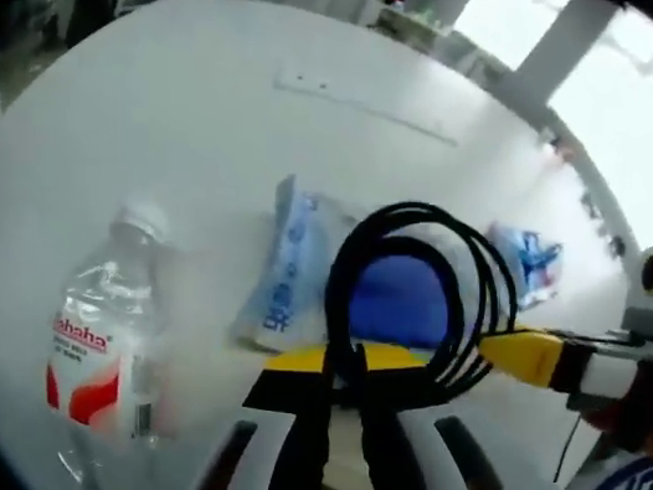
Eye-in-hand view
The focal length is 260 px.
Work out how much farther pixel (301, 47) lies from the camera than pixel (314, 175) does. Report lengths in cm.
by 14.8 cm
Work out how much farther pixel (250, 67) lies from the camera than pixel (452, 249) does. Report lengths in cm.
by 7.0 cm
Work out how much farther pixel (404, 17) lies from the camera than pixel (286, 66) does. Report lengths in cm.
by 185.0 cm
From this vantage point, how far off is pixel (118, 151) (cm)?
16.3 cm or so.
